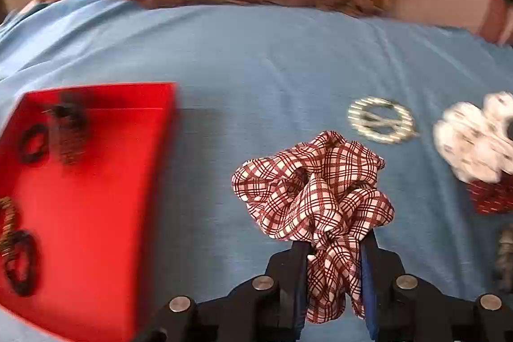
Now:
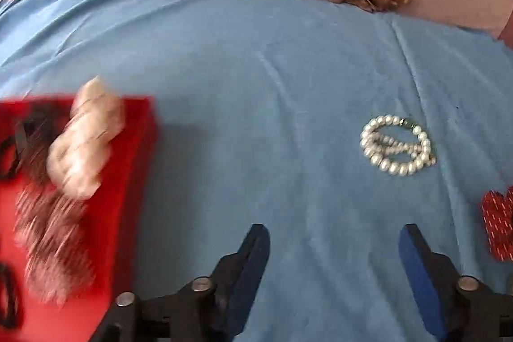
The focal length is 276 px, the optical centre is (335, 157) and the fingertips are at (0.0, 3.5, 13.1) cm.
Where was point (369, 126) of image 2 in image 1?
[358, 105]
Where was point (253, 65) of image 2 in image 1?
[255, 63]
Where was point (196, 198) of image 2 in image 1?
[210, 167]
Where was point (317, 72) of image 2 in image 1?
[311, 66]
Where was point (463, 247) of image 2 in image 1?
[448, 203]
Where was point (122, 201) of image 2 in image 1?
[144, 175]
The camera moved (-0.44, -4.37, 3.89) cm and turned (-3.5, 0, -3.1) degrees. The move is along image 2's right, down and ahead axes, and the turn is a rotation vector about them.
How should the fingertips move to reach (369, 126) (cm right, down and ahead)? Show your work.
In image 1: (358, 105)
Lens distortion: small
With the camera's turn undone = (358, 105) rotated by (3.5, 0, 3.1) degrees = (362, 89)
Parallax in y = 89 - 126 = -37 px
Pixels from centre = 89 - 157 = -68 px
Depth = (focal length × move down - pixels from centre × move ahead) / parallax = (276 × (-4.37) - (-68) × 3.89) / (-37) = (-1206.12 - (-264.52)) / (-37) = -941.6 / (-37) = 25.4 cm
Right of the camera = (x - centre x) × depth / focal length = (369 - 335) × 25.4 / 276 = 3.1 cm
Down from the camera = (y - centre y) × depth / focal length = (126 - 157) × 25.4 / 276 = -2.9 cm
From the fingertips = (right, down, depth) - fingertips = (3.1, -2.9, 25.4) - (0.0, 3.5, 13.1) = (3.1, -6.4, 12.3) cm
Would closing now pinch that exact spot? no
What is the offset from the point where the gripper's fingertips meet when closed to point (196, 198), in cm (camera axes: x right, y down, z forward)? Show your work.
In image 1: (210, 167)
Lens distortion: too large to triangulate
Estimated depth ≈ 18.7 cm
Right of the camera ≈ -10.5 cm
Down from the camera ≈ 3.1 cm
From the fingertips = (right, down, depth) - fingertips = (-10.5, 3.1, 18.7) - (0.0, 3.5, 13.1) = (-10.5, -0.4, 5.6) cm
Would closing now pinch that exact spot? no
